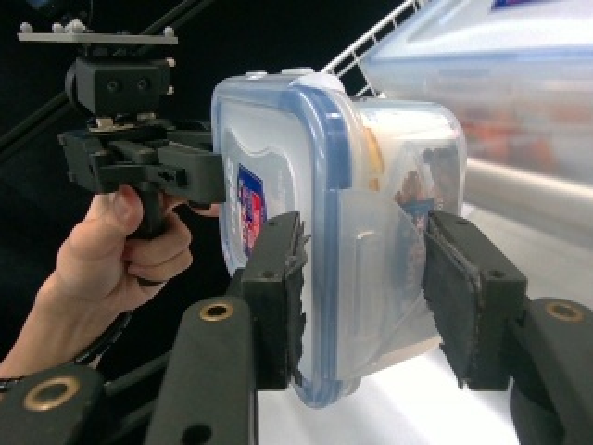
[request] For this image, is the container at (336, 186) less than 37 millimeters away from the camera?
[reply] No
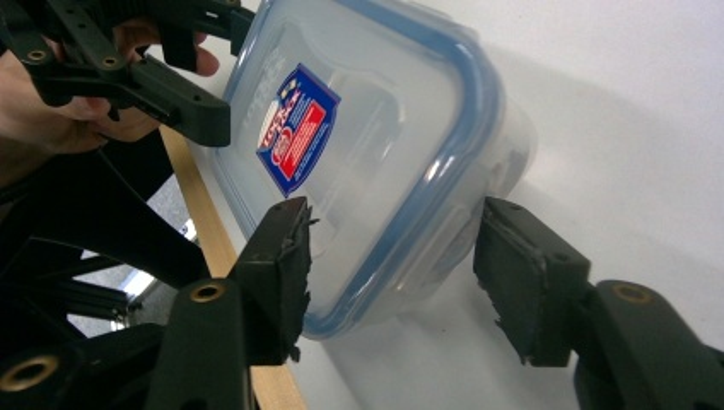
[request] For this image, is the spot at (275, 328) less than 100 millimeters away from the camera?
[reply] Yes
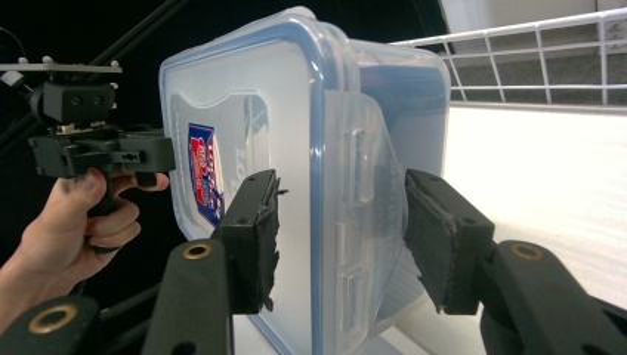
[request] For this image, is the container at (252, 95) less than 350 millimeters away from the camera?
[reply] Yes
